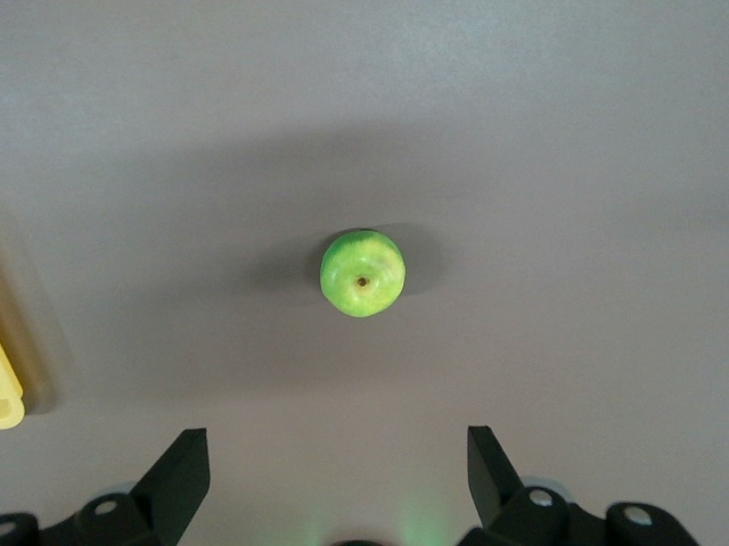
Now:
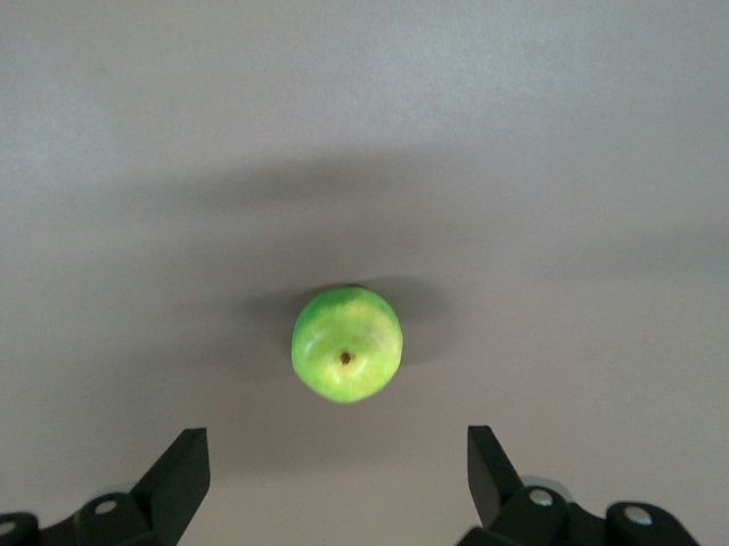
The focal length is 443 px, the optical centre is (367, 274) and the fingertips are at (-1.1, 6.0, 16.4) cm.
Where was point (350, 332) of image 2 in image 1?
[366, 262]
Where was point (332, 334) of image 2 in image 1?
[352, 263]
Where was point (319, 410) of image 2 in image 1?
[337, 330]
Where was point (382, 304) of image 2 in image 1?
[389, 242]
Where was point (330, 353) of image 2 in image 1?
[351, 277]
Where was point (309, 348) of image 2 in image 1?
[335, 273]
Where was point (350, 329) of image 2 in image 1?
[366, 259]
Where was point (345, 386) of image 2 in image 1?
[362, 303]
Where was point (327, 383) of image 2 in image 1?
[348, 301]
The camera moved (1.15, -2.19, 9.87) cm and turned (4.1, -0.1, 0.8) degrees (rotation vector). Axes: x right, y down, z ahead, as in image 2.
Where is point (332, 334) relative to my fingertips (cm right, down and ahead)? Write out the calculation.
In image 1: (352, 263)
Lens distortion: small
Corrected for the turn = (352, 263) rotated by (-4.1, 0.1, -0.8) degrees = (353, 295)
Shift in y = 295 - 334 = -39 px
Pixels from centre = 295 - 274 = 21 px
Depth = (focal length * move down - pixels from centre * move ahead) / shift = (443 * (-2.19) - 21 * 9.87) / (-39) = (-970.17 - 207.27) / (-39) = -1177.44 / (-39) = 30.2 cm
Right of the camera = (x - centre x) * depth / focal length = (332 - 367) * 30.2 / 443 = -2.4 cm
Down from the camera = (y - centre y) * depth / focal length = (334 - 274) * 30.2 / 443 = 4.1 cm
From the fingertips = (right, down, depth) - fingertips = (-2.4, 4.1, 30.2) - (-1.1, 6.0, 16.4) = (-1.3, -1.9, 13.8) cm
Between the fingers? no
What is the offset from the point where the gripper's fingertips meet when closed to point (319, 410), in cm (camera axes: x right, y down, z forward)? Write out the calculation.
In image 1: (337, 330)
Lens distortion: small
Corrected for the turn = (337, 330) rotated by (-4.1, 0.1, -0.8) degrees = (338, 363)
Shift in y = 363 - 410 = -47 px
Pixels from centre = 363 - 274 = 89 px
Depth = (focal length * move down - pixels from centre * move ahead) / shift = (443 * (-2.19) - 89 * 9.87) / (-47) = (-970.17 - 878.43) / (-47) = -1848.6 / (-47) = 39.3 cm
Right of the camera = (x - centre x) * depth / focal length = (319 - 367) * 39.3 / 443 = -4.3 cm
Down from the camera = (y - centre y) * depth / focal length = (410 - 274) * 39.3 / 443 = 12.1 cm
From the fingertips = (right, down, depth) - fingertips = (-4.3, 12.1, 39.3) - (-1.1, 6.0, 16.4) = (-3.2, 6.1, 22.9) cm
Between the fingers? no
